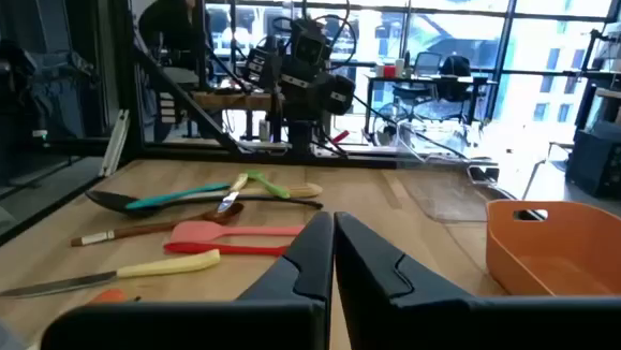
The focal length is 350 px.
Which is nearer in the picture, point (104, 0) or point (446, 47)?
point (104, 0)

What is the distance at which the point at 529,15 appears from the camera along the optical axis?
13.205 ft

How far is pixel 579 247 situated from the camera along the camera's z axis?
0.433m

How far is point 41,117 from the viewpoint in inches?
29.65

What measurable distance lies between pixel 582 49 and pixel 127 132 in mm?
5059

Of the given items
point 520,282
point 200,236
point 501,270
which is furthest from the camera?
point 200,236

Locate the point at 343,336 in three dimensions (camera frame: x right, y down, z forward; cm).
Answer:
(3.0, 14.7, 31.9)

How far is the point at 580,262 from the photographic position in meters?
0.428

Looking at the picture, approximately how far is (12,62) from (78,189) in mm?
330

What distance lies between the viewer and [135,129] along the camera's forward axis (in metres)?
0.741

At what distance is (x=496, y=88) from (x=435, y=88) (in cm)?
71.5

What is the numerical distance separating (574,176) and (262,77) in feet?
12.180

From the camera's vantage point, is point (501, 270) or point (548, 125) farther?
point (548, 125)

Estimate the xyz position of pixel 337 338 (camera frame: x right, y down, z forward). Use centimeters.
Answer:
(2.4, 14.7, 31.6)

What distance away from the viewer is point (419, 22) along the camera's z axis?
4.155 m

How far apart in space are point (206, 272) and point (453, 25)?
4.569 metres

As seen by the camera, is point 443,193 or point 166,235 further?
point 443,193

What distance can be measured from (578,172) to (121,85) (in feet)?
12.542

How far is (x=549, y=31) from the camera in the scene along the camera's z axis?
4042 mm

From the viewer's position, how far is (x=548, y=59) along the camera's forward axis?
13.517 ft

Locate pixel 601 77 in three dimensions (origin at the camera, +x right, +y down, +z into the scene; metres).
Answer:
(2.986, -0.997, 3.578)

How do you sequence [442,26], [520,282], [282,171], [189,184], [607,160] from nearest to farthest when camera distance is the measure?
[520,282]
[189,184]
[282,171]
[607,160]
[442,26]

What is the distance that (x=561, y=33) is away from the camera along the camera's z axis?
4.031m
